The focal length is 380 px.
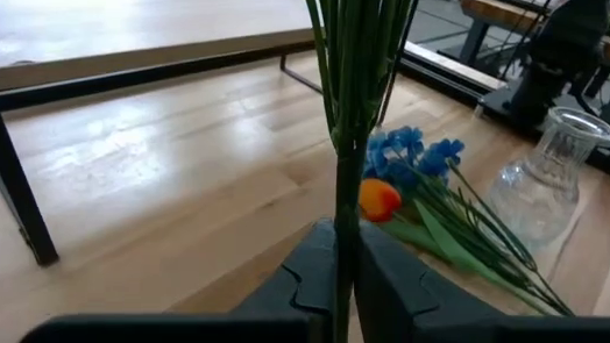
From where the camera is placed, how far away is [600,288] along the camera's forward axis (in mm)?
336

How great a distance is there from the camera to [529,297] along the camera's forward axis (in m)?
0.31

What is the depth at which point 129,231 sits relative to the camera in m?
0.31

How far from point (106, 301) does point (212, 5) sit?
10.03 inches

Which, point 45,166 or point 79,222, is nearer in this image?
point 79,222

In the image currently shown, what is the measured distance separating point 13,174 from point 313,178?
0.838 feet

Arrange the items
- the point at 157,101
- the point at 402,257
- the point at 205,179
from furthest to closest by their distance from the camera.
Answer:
the point at 157,101 > the point at 205,179 > the point at 402,257

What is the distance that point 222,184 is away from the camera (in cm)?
37.2

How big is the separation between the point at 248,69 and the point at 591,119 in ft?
1.49

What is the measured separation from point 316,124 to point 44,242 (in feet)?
1.06

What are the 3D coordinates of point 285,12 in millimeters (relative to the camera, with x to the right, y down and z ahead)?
(-18, -149, 353)

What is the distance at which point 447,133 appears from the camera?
0.53 metres

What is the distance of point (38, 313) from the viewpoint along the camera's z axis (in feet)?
0.80

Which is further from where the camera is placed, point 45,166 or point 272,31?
point 45,166

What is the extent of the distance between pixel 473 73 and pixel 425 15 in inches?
164.81

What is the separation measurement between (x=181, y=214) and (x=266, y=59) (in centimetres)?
38.7

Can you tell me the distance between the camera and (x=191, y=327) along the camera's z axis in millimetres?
35

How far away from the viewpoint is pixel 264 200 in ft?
1.19

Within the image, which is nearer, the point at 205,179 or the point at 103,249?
the point at 103,249

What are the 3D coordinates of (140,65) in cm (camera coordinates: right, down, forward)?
(-10.4, -6.7, 24.1)

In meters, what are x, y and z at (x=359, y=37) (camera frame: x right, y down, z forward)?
(0.014, -0.034, 0.095)

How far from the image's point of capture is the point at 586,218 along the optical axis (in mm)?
420

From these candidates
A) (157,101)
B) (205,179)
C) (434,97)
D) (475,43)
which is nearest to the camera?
(205,179)
